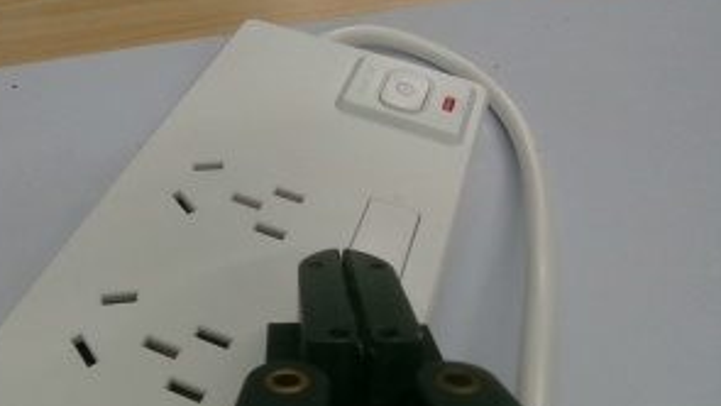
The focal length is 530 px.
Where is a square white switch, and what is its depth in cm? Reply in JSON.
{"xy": [394, 91], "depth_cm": 16.0}
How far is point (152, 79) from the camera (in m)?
0.198
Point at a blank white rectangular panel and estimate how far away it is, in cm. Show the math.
Location: (384, 233)
Edge pixels: (359, 227), (412, 245)
Span in the image = √((412 − 359)² + (245 − 227)²) = 56 px
Real span ≈ 1.4 cm
Depth = focal length × real span / span in the image = 530 × 1.4 / 56 = 13.2 cm
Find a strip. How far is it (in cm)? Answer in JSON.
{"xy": [172, 292], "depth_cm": 12.0}
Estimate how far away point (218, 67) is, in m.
0.166
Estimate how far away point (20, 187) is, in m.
0.166
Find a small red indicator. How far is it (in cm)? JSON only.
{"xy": [448, 103], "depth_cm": 15.9}
